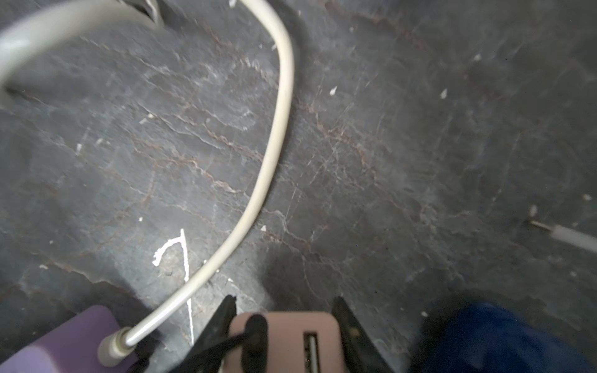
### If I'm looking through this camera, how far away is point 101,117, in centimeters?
11.9

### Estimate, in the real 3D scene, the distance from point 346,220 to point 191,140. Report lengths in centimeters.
9.4

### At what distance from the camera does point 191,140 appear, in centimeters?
11.6

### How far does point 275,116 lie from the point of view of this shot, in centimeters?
11.1

